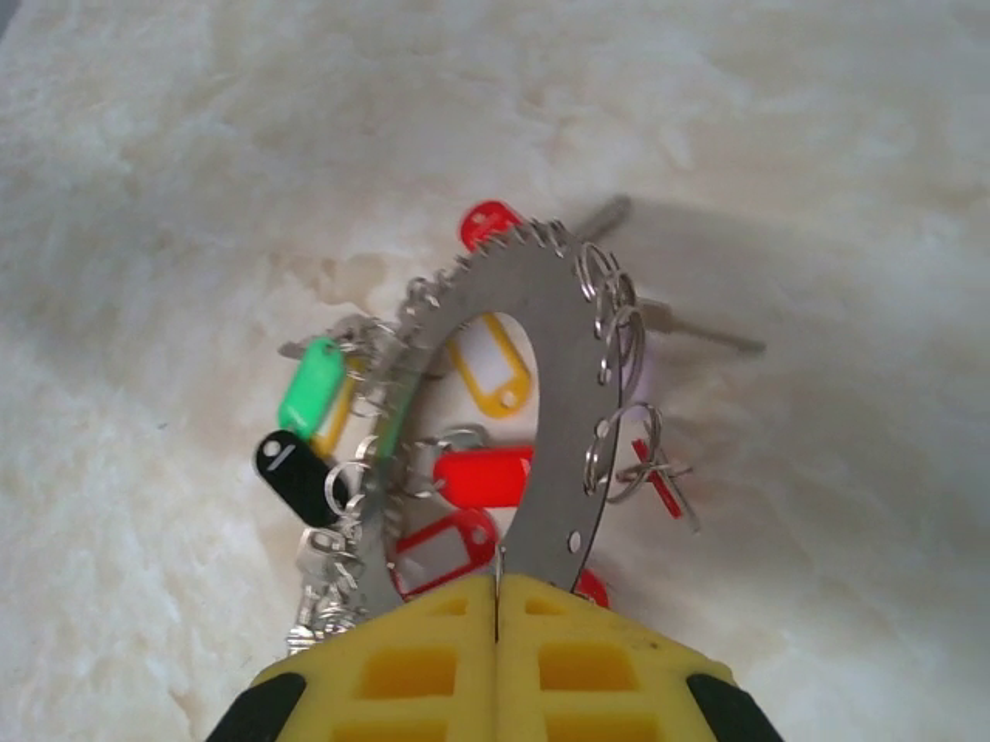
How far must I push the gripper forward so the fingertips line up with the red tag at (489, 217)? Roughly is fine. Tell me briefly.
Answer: 18 cm or so.
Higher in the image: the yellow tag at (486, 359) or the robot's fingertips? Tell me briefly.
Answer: In the image, the yellow tag at (486, 359) appears higher than the robot's fingertips.
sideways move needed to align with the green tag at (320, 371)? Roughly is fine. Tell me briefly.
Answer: Around 7 cm left.
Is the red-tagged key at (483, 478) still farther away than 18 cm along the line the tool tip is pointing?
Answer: No.
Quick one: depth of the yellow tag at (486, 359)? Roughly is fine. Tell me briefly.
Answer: Looks like 23 cm.
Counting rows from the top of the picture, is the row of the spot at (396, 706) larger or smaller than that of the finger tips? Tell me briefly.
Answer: The row number is larger for the spot at (396, 706).
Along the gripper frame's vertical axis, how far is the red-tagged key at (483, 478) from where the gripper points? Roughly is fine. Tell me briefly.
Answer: Move the gripper 4 cm down.
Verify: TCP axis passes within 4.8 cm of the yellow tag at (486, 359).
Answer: Yes.
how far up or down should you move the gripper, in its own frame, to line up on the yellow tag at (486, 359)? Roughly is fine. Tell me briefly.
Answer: You'd move 2 cm down.
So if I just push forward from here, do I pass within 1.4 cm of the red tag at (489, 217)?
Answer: No.
